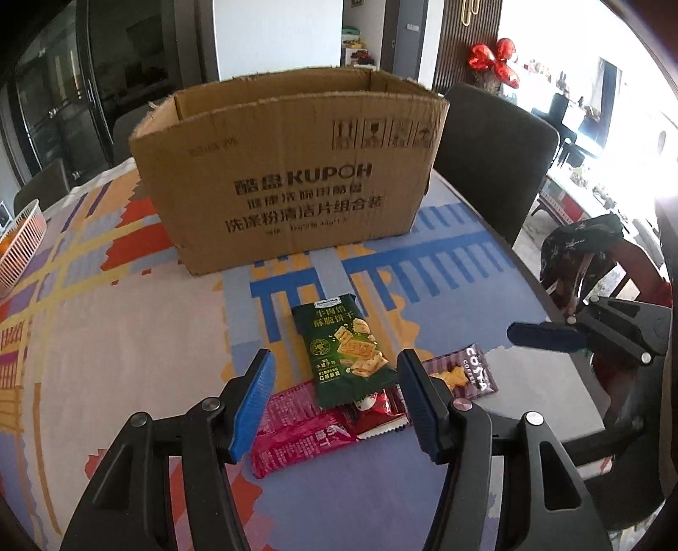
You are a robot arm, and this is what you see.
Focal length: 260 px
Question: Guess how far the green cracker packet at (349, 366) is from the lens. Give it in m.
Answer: 0.158 m from the camera.

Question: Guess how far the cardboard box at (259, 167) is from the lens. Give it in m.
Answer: 0.158 m from the camera.

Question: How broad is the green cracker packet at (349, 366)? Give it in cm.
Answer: Looks like 4.6 cm.

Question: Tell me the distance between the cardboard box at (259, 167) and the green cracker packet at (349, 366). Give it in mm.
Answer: I get 144 mm.

